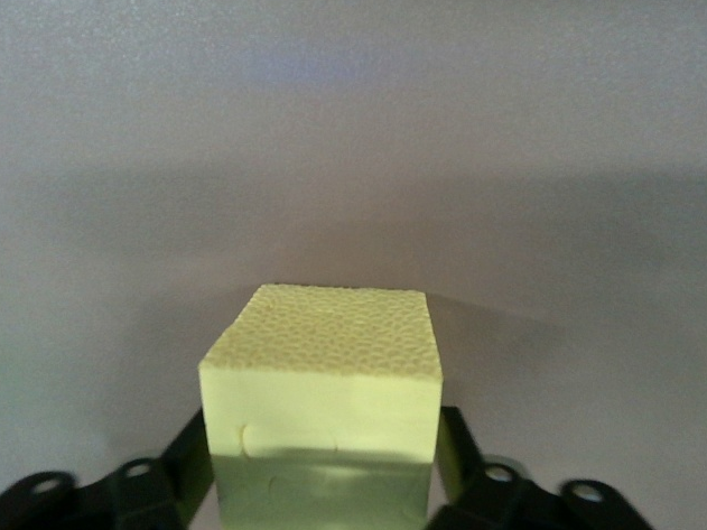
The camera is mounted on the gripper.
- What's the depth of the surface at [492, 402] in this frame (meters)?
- 0.168 m
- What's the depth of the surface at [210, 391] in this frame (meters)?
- 0.105 m
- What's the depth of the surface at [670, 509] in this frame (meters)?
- 0.179 m
